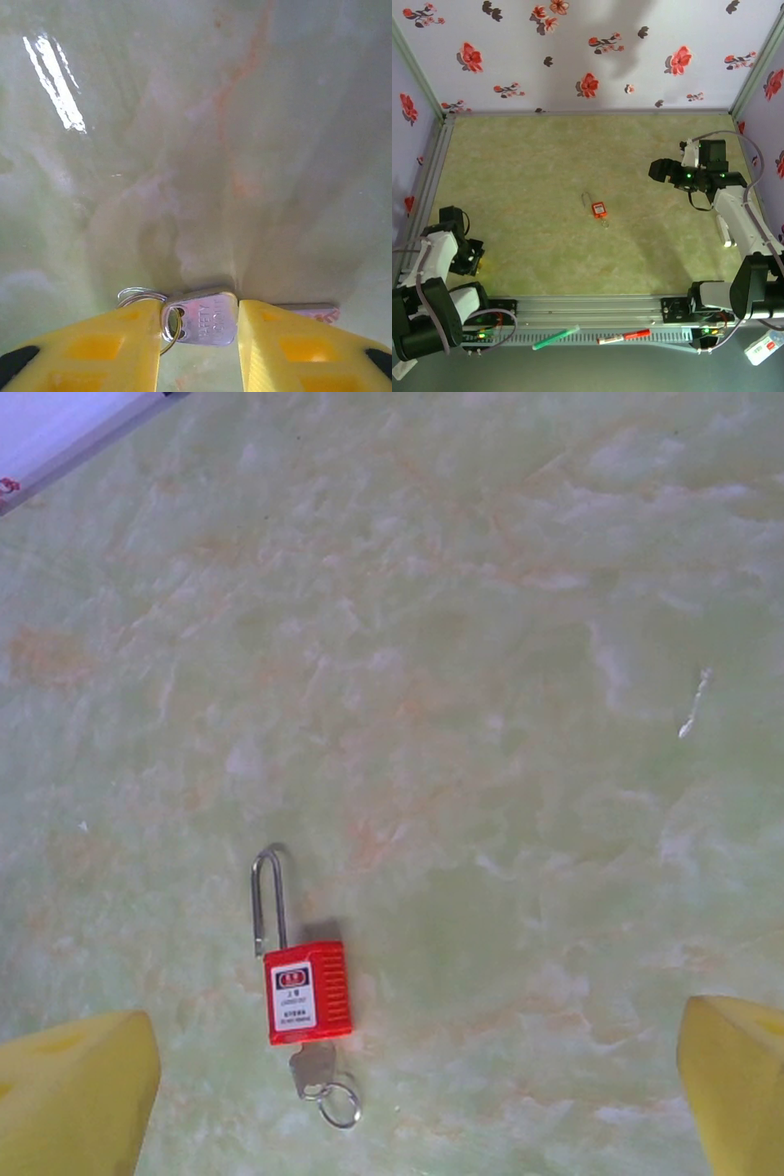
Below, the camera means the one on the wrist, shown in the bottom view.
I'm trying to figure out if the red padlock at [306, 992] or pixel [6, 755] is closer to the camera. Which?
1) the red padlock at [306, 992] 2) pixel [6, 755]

1)

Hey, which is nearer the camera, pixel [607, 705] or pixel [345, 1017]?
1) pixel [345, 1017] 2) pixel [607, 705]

2)

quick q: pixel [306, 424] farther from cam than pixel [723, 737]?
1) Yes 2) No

1)

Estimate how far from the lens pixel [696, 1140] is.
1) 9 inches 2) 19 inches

1)

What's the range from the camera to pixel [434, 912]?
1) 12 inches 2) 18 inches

1)

